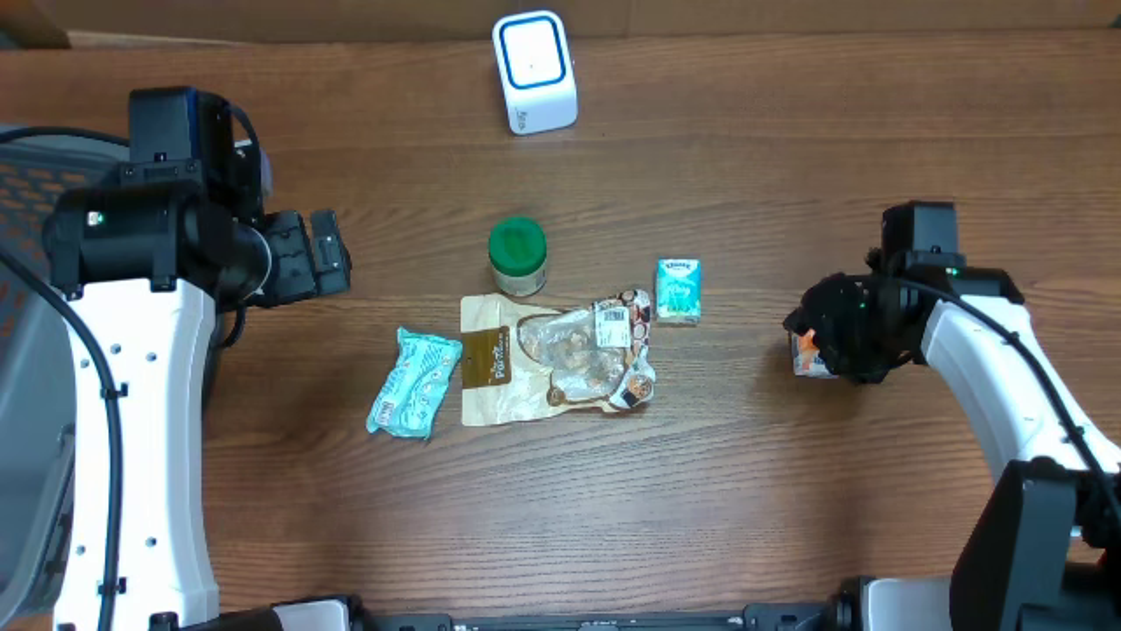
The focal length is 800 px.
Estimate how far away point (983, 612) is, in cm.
45.7
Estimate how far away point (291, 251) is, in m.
0.61
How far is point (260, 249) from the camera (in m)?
0.57
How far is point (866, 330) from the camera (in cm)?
72.8
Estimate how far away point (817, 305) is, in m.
0.78
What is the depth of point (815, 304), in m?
0.78
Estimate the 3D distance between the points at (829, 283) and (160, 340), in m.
0.60
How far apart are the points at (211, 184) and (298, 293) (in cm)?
12.0
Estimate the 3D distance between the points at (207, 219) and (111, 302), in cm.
6.9
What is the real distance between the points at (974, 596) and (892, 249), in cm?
32.8
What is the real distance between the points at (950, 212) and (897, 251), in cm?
5.2
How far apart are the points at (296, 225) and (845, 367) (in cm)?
52.9
